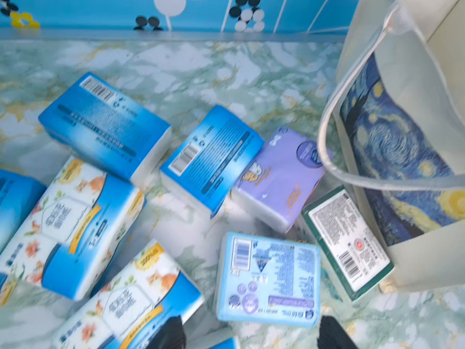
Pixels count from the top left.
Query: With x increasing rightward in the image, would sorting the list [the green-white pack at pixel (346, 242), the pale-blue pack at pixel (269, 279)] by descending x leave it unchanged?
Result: yes
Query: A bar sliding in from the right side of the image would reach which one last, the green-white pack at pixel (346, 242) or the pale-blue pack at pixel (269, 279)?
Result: the pale-blue pack
